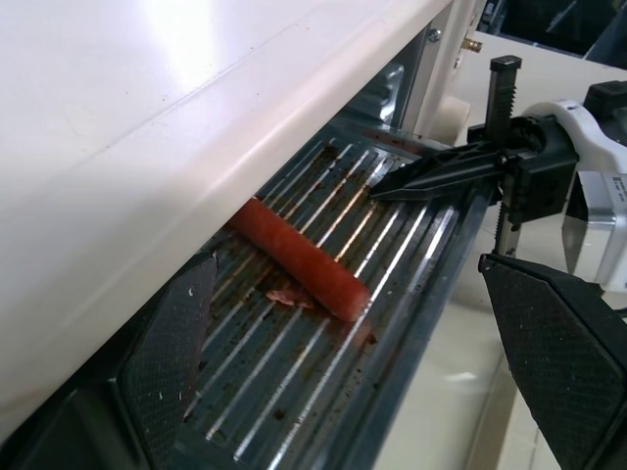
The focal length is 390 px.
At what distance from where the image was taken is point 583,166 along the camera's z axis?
18.8 cm

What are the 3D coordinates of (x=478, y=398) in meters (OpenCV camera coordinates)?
(0.100, 0.098, 0.233)

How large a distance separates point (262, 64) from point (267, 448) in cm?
14.2

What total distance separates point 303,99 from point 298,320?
0.123 m

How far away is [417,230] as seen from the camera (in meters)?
0.219

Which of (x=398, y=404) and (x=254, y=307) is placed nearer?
(x=398, y=404)

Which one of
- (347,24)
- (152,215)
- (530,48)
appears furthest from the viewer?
(530,48)

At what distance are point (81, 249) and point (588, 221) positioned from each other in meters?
0.177

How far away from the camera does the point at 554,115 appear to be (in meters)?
0.206

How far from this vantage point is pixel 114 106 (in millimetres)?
88

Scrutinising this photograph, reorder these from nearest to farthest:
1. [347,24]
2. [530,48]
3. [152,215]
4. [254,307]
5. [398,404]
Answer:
1. [152,215]
2. [347,24]
3. [398,404]
4. [254,307]
5. [530,48]

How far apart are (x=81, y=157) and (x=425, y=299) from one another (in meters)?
0.153

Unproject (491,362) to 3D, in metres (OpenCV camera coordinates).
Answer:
(0.114, 0.081, 0.247)

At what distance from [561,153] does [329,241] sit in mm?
127

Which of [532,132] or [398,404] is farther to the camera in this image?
[532,132]

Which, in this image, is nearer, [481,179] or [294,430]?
[294,430]

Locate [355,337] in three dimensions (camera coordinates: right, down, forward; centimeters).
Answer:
(2.0, 4.9, 18.7)

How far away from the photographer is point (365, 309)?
193 millimetres

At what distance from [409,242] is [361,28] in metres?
0.123

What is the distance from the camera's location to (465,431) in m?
0.221

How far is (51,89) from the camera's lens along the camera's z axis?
0.295ft

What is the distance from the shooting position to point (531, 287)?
79 millimetres

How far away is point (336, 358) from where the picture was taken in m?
0.180
